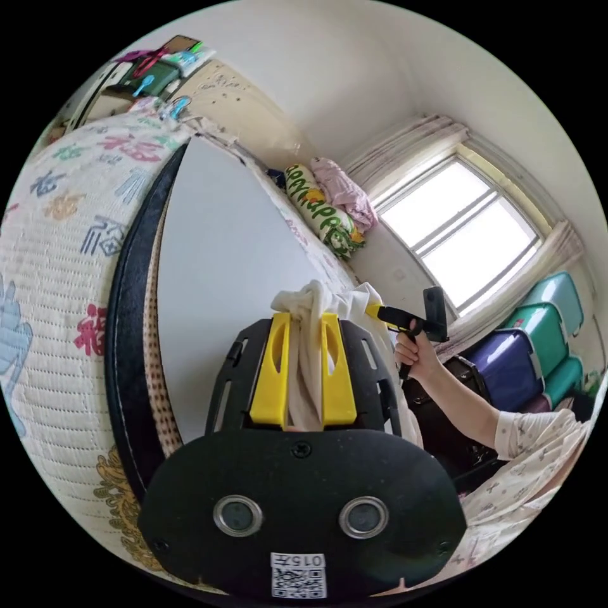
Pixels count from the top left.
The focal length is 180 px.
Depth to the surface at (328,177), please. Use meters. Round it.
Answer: 1.57 m
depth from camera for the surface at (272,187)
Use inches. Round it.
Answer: 56 in
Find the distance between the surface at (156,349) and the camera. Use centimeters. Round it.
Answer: 15 cm
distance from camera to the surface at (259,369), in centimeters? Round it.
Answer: 8 cm
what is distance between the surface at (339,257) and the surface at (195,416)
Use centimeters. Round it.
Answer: 199 cm
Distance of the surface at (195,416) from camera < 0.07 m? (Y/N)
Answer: N
